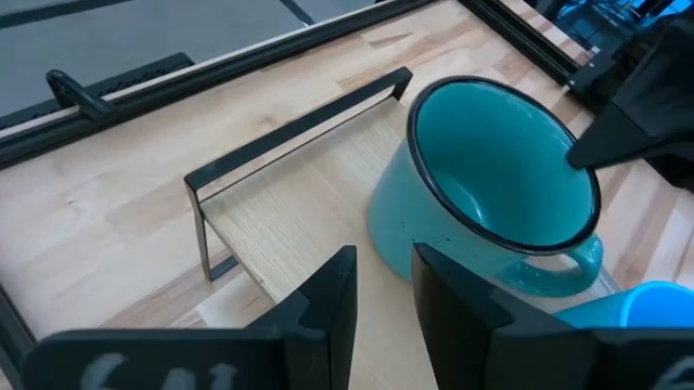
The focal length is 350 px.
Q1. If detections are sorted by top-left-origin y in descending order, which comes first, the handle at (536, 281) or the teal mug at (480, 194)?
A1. the handle

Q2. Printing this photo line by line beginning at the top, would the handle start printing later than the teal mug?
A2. yes

